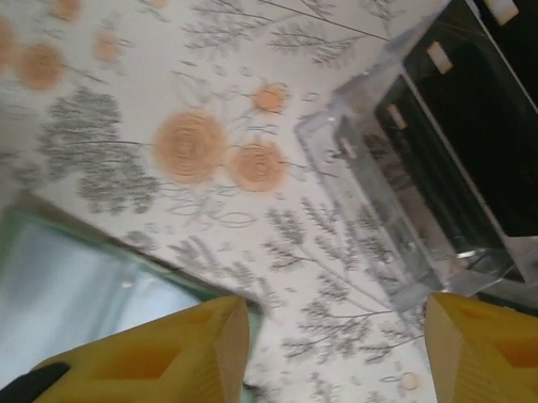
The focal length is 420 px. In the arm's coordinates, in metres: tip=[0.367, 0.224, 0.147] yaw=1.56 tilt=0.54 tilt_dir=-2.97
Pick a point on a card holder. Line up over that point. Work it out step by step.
Card holder: at (480, 136)
Where the gripper would land: (361, 244)
Offset right in the image ≈ 0.047 m
Offset up in the image ≈ 0.046 m
Image right, in the arm's axes = (cos(yaw), sin(yaw)) = (cos(1.56), sin(1.56)) = (0.011, 1.000)
Image up, in the arm's axes = (-sin(yaw), cos(yaw)) = (-1.000, 0.011)
Move = offset right × image right + offset up × image up = 0.047 × (0.011, 1.000) + 0.046 × (-1.000, 0.011) = (-0.045, 0.048) m
Goal = tip + move = (0.367, 0.224) + (-0.045, 0.048) = (0.322, 0.272) m
Length of the move = √((-0.045)² + 0.048²) = 0.066 m
Lined up already (within 0.02 m)? 0.066 ≥ 0.02, so no
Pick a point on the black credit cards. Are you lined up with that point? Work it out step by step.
Black credit cards: at (521, 140)
Where the gripper would land: (361, 244)
Offset right in the image ≈ 0.056 m
Offset up in the image ≈ 0.043 m
Image right, in the arm's axes = (cos(yaw), sin(yaw)) = (cos(1.56), sin(1.56)) = (0.011, 1.000)
Image up, in the arm's axes = (-sin(yaw), cos(yaw)) = (-1.000, 0.011)
Move = offset right × image right + offset up × image up = 0.056 × (0.011, 1.000) + 0.043 × (-1.000, 0.011) = (-0.042, 0.056) m
Goal = tip + move = (0.367, 0.224) + (-0.042, 0.056) = (0.325, 0.280) m
Length of the move = √((-0.042)² + 0.056²) = 0.070 m
Lined up (within 0.02 m)? 0.070 ≥ 0.02, so no
